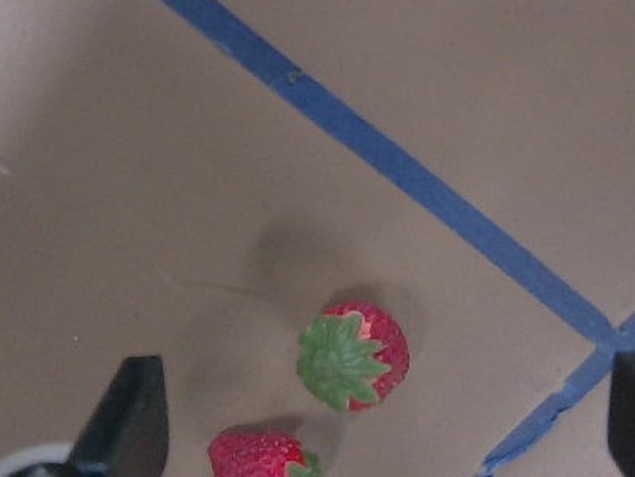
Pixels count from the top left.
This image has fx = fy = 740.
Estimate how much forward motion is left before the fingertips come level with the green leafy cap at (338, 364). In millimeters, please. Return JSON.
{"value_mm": 48}
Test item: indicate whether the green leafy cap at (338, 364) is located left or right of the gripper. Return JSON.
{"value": "left"}
